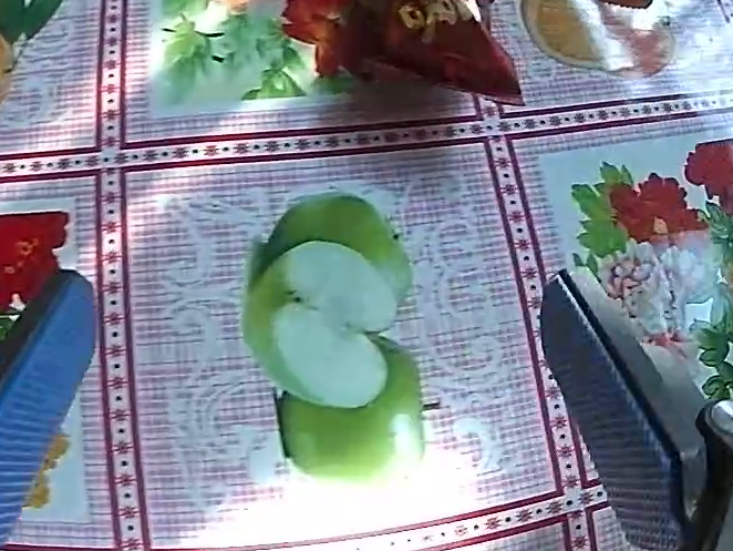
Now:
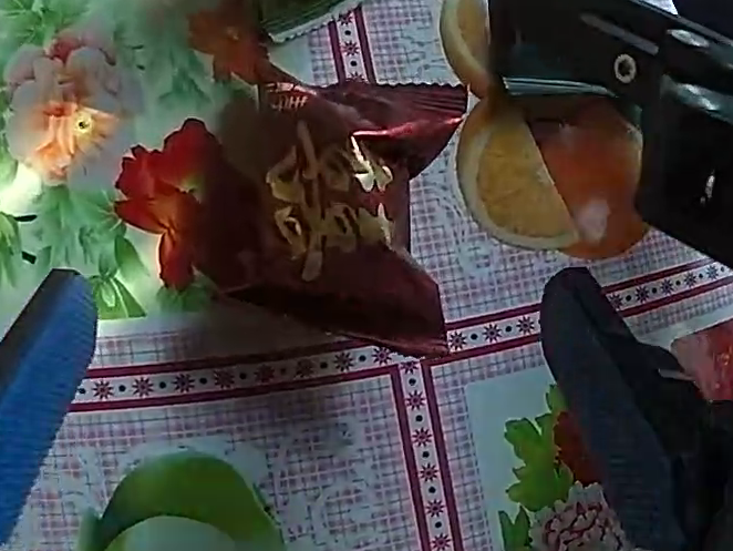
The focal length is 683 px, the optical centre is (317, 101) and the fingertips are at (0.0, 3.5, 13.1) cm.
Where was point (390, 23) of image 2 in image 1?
out of view
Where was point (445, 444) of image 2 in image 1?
[527, 196]
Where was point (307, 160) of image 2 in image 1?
out of view
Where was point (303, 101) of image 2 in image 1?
out of view
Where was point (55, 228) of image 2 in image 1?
[238, 41]
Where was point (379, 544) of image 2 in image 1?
[481, 271]
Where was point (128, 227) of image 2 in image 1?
[292, 40]
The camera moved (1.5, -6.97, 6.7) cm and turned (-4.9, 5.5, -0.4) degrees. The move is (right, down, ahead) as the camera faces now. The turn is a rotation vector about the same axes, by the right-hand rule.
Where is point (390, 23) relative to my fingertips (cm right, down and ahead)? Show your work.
Match in image 1: out of view, so can't triangulate
Depth ~ 18.9 cm
Right of the camera = (x - centre x) * depth / focal length = (390 - 317) * 18.9 / 683 = 2.0 cm
Down from the camera = (y - centre y) * depth / focal length = (23 - 101) * 18.9 / 683 = -2.2 cm
From the fingertips = (right, down, depth) - fingertips = (2.0, -2.2, 18.9) - (0.0, 3.5, 13.1) = (2.0, -5.7, 5.8) cm
Would the fingertips close on that exact spot? no
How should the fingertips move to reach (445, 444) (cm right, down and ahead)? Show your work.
Match in image 1: (527, 196)
Lens distortion: too large to triangulate
Depth ~ 14.7 cm
Right of the camera ~ 3.1 cm
Down from the camera ~ 8.2 cm
From the fingertips = (right, down, depth) - fingertips = (3.1, 8.2, 14.7) - (0.0, 3.5, 13.1) = (3.1, 4.7, 1.6) cm
Would the fingertips close on that exact spot? no
